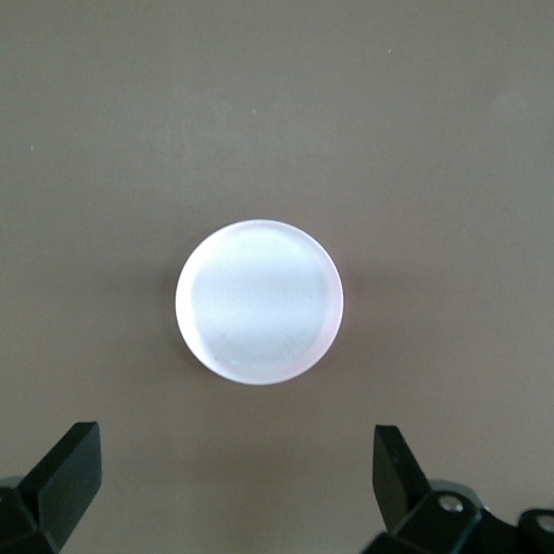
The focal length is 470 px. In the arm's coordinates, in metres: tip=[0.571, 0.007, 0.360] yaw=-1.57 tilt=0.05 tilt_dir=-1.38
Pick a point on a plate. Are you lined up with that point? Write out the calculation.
Plate: at (260, 300)
Going straight down, the gripper lands at: (243, 285)
Error right in the picture ≈ 0.020 m
Error up in the picture ≈ -0.017 m
Picture right, in the arm's axes = (cos(yaw), sin(yaw)) = (cos(-1.57), sin(-1.57)) = (0.001, -1.000)
Picture up, in the arm's axes = (-sin(yaw), cos(yaw)) = (1.000, 0.001)
Move = error right × picture right + error up × picture up = 0.020 × (0.001, -1.000) + (-0.017) × (1.000, 0.001) = (-0.017, -0.020) m
Target = tip + move = (0.571, 0.007) + (-0.017, -0.020) = (0.554, -0.013) m
Distance to move = √((-0.017)² + (-0.020)²) = 0.026 m
Lined up (within 0.02 m)? 0.026 ≥ 0.02, so no
